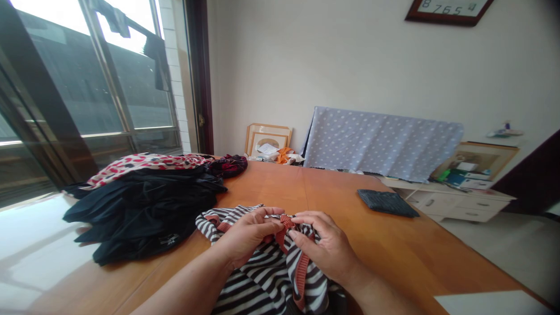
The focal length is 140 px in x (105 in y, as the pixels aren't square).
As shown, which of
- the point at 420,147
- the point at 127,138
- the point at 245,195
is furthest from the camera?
the point at 127,138

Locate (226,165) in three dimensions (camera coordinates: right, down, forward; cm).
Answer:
(-24.9, 5.0, 65.7)

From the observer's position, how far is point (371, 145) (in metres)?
1.35

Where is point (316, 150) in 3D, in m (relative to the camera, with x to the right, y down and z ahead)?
(0.357, -0.089, 1.397)

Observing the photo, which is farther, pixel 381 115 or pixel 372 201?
pixel 381 115

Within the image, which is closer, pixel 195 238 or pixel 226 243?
pixel 226 243

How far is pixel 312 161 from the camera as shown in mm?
1433

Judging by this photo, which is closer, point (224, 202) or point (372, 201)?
point (224, 202)

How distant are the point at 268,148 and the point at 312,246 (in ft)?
4.41

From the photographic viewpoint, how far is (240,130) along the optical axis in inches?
63.83

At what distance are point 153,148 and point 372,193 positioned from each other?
203.4cm

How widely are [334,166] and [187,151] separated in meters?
1.57

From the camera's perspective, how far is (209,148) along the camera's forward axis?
4.971 ft

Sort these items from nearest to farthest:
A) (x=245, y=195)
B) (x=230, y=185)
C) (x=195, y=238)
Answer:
(x=195, y=238) < (x=245, y=195) < (x=230, y=185)

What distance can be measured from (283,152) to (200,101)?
91.3 cm

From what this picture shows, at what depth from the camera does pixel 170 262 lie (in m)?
0.27

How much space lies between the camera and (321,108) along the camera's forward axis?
122.4cm

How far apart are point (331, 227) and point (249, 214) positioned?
0.15 meters

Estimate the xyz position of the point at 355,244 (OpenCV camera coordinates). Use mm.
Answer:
(191, 294, 350)

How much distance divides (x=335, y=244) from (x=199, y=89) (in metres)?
1.52

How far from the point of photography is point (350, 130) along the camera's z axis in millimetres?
1312

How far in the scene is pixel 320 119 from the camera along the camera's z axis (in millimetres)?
1259

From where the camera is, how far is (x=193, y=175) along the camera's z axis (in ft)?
1.60
